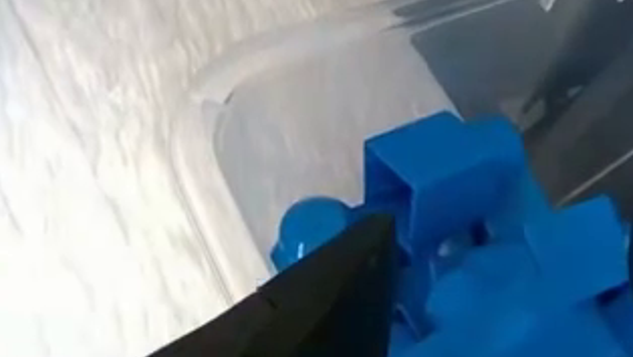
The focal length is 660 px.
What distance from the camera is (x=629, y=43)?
22.7 centimetres

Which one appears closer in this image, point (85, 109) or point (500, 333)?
point (500, 333)

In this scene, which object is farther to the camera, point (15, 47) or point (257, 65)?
point (15, 47)

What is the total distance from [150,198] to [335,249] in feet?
0.773

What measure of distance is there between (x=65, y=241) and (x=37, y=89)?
0.077 metres

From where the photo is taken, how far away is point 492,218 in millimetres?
202

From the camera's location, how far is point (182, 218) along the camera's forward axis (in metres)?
0.311

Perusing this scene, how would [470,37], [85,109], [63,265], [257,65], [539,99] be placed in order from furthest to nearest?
[85,109] → [63,265] → [539,99] → [470,37] → [257,65]

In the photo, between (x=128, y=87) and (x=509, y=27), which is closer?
(x=509, y=27)

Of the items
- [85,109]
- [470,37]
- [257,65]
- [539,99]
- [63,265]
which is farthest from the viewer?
[85,109]

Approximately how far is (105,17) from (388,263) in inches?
11.71

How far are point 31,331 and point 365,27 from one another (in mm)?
193

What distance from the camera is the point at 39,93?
0.329m

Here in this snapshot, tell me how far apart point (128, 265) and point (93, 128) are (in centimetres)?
6.9

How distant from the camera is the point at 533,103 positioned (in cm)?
27.3

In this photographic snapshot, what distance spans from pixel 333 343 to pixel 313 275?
1.1 centimetres

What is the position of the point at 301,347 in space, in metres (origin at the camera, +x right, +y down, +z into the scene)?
(-0.001, 0.016, 0.064)

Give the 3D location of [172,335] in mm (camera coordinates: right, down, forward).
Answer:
(-58, 65, 291)

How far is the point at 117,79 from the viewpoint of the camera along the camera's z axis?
13.25 inches

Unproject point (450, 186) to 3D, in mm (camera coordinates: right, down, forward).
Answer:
(39, 2, 188)

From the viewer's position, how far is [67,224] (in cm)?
30.5

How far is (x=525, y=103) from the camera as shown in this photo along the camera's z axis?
0.273 meters

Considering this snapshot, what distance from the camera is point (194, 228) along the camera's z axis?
310 mm
